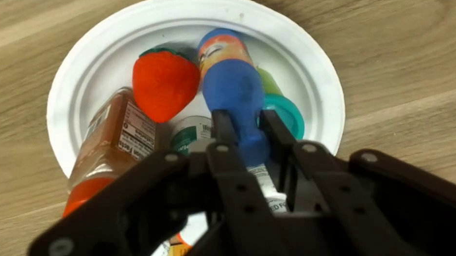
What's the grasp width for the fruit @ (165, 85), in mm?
43
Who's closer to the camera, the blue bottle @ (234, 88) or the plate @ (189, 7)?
blue bottle
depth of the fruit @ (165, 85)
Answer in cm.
22.0
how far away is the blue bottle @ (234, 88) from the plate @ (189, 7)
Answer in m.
0.070
